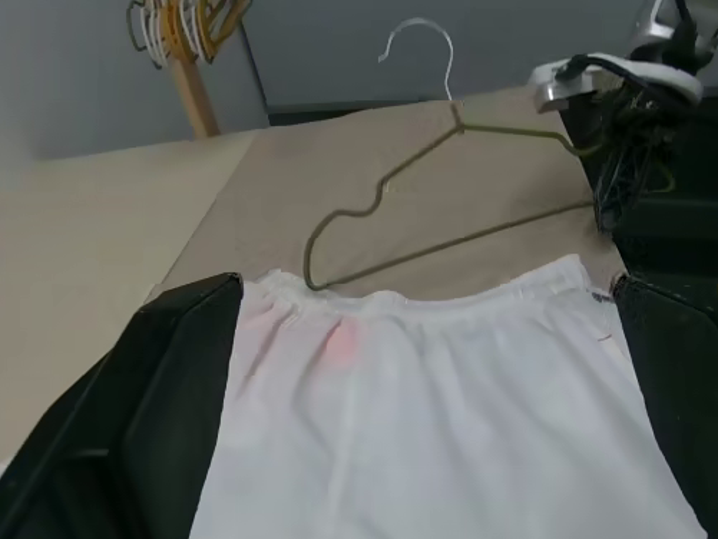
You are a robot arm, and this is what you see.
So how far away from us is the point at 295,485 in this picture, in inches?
Looks like 11.7 inches.

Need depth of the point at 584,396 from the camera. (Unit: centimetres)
Looks like 30.4 centimetres.

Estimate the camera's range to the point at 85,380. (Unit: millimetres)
The point at 85,380 sits about 68 millimetres away.

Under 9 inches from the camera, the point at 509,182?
No

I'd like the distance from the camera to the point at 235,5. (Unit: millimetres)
Roughly 751 millimetres.

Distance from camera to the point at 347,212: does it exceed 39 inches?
No

